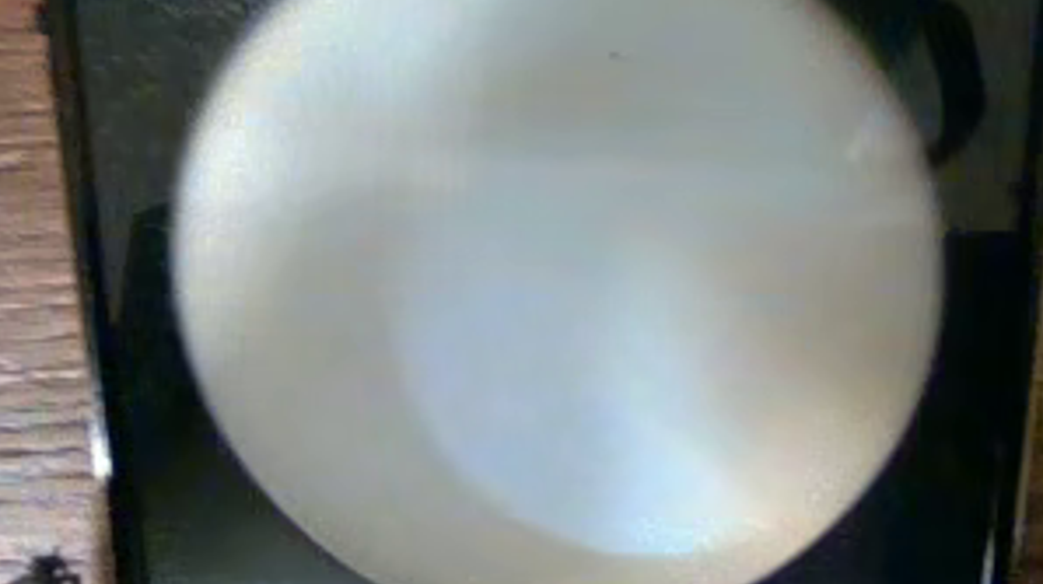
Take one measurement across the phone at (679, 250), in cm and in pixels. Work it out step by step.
Actual size ≈ 7.6 cm
Endpoints: (78, 250), (1041, 250)
Size in the image = 1041 − 78 = 963 px
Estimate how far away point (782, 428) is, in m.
0.091
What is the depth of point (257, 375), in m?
0.091
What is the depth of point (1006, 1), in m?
0.084
